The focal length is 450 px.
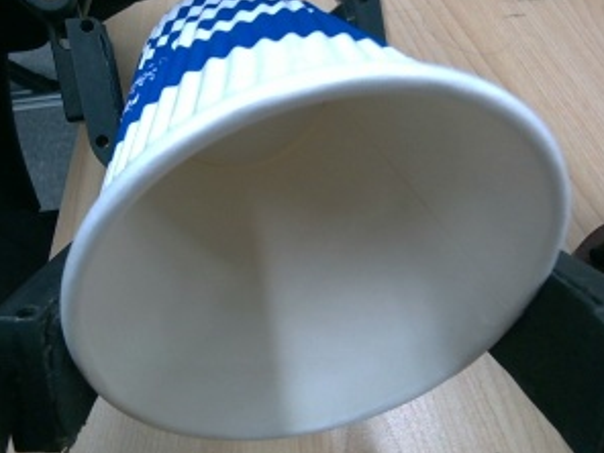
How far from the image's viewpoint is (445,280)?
85 mm

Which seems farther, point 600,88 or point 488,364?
point 600,88

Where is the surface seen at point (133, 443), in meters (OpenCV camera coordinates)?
(-0.060, 0.077, 0.153)

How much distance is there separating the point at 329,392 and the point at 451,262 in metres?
0.034

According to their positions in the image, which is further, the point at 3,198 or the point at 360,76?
the point at 3,198

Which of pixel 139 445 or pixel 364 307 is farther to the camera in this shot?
pixel 139 445

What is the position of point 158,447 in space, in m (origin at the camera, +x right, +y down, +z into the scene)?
(-0.051, 0.078, 0.153)

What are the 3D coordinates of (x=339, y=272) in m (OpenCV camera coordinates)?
(0.008, 0.010, 0.095)

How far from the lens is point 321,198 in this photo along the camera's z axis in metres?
0.099

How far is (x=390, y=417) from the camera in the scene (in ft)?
0.532

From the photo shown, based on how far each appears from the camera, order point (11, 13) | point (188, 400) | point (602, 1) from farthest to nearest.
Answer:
point (602, 1) → point (11, 13) → point (188, 400)

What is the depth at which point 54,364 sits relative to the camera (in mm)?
58

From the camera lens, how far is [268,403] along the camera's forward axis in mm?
84

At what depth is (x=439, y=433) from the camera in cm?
16.0

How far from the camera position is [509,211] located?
0.068 m

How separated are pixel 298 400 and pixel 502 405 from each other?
0.112 metres

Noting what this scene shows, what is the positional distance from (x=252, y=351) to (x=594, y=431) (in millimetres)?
56

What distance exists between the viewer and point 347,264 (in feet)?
0.312

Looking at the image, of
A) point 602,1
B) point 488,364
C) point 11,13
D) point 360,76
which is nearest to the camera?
point 360,76

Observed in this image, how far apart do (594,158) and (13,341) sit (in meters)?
0.267

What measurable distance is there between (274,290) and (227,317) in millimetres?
12

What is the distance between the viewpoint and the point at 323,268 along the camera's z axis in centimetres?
9.6

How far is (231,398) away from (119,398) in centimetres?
2.3
